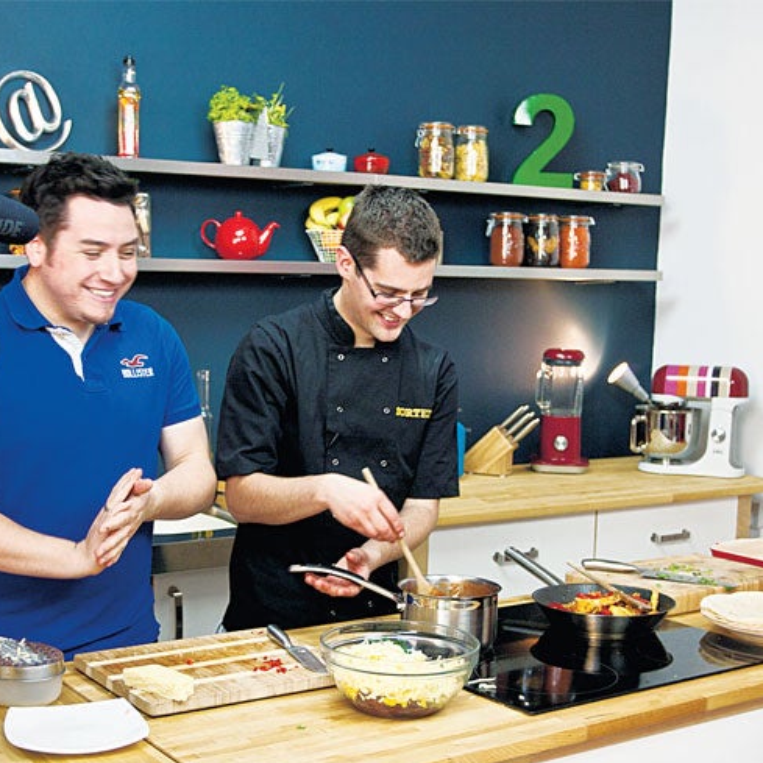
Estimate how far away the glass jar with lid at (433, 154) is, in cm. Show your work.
Edge pixels: (435, 121), (435, 178)
Actual size ≈ 18.7 cm
Apparent size = 178 - 121 = 57 px
Focal length ≈ 1280 px
Distance = focal length * actual size / apparent size = 1280 * 18.7 / 57 = 419.9 cm
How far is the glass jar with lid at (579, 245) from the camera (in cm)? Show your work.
Edge pixels: (578, 215), (574, 269)
Actual size ≈ 18.9 cm
Apparent size = sqrt((578 - 574)^2 + (269 - 215)^2) = 54 px
Distance = focal length * actual size / apparent size = 1280 * 18.9 / 54 = 448.0 cm
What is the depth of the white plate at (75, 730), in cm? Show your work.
Edge pixels: (3, 736), (149, 724)
Actual size ≈ 19.7 cm
Apparent size = sqrt((149 - 3)^2 + (736 - 724)^2) = 146 px
Distance = focal length * actual size / apparent size = 1280 * 19.7 / 146 = 172.7 cm
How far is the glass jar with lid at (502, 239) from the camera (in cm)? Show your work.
Edge pixels: (505, 211), (505, 267)
Actual size ≈ 19.0 cm
Apparent size = 267 - 211 = 56 px
Distance = focal length * actual size / apparent size = 1280 * 19.0 / 56 = 434.3 cm
